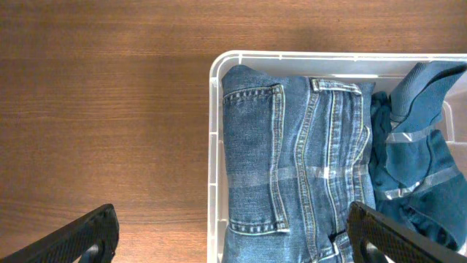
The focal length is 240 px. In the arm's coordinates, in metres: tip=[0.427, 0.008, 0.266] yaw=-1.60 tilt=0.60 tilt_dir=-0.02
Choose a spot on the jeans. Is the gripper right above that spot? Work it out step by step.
Jeans: at (297, 130)
Spot straight below the gripper: (234, 188)
Gap right in the image ≈ 0.069 m
Gap up in the image ≈ 0.062 m
Image right, in the arm's axes = (cos(yaw), sin(yaw)) = (cos(-1.60), sin(-1.60)) = (-0.029, -1.000)
Image up, in the arm's axes = (-sin(yaw), cos(yaw)) = (1.000, -0.029)
Move = gap right × image right + gap up × image up = 0.069 × (-0.029, -1.000) + 0.062 × (1.000, -0.029) = (0.060, -0.071) m
New position = tip + move = (0.427, 0.008) + (0.060, -0.071) = (0.487, -0.063) m
Length of the move = √(0.060² + (-0.071)²) = 0.093 m
Lined up (within 0.02 m)? 0.093 ≥ 0.02, so no
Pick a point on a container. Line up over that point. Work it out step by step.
Container: at (351, 68)
Spot straight below the gripper: (234, 188)
Gap right in the image ≈ 0.132 m
Gap up in the image ≈ 0.134 m
Image right, in the arm's axes = (cos(yaw), sin(yaw)) = (cos(-1.60), sin(-1.60)) = (-0.029, -1.000)
Image up, in the arm's axes = (-sin(yaw), cos(yaw)) = (1.000, -0.029)
Move = gap right × image right + gap up × image up = 0.132 × (-0.029, -1.000) + 0.134 × (1.000, -0.029) = (0.130, -0.136) m
New position = tip + move = (0.427, 0.008) + (0.130, -0.136) = (0.557, -0.128) m
Length of the move = √(0.130² + (-0.136)²) = 0.188 m
Lined up to begin with (within 0.02 m)? 0.188 ≥ 0.02, so no
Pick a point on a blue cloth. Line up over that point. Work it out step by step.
Blue cloth: at (414, 171)
Spot straight below the gripper: (234, 188)
Gap right in the image ≈ 0.218 m
Gap up in the image ≈ 0.018 m
Image right, in the arm's axes = (cos(yaw), sin(yaw)) = (cos(-1.60), sin(-1.60)) = (-0.029, -1.000)
Image up, in the arm's axes = (-sin(yaw), cos(yaw)) = (1.000, -0.029)
Move = gap right × image right + gap up × image up = 0.218 × (-0.029, -1.000) + 0.018 × (1.000, -0.029) = (0.012, -0.219) m
New position = tip + move = (0.427, 0.008) + (0.012, -0.219) = (0.439, -0.211) m
Length of the move = √(0.012² + (-0.219)²) = 0.219 m
Lined up to begin with (within 0.02 m)? 0.219 ≥ 0.02, so no
